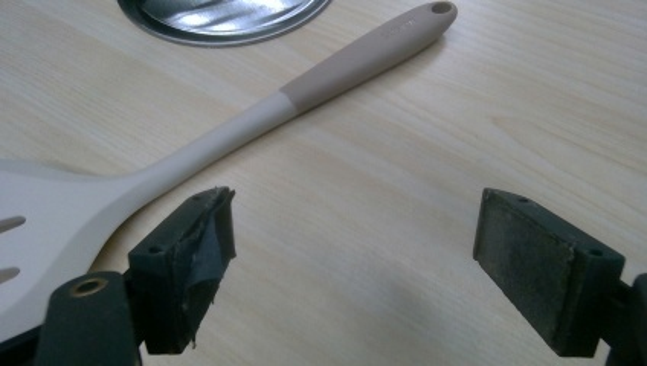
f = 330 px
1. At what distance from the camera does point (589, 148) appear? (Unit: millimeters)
167 mm.
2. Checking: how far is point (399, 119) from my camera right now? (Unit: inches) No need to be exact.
7 in.
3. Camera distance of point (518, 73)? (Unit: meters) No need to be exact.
0.19 m.
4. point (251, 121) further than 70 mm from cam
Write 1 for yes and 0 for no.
1
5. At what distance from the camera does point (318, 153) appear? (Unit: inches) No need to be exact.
6 in.
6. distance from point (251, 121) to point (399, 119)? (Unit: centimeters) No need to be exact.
8 cm.
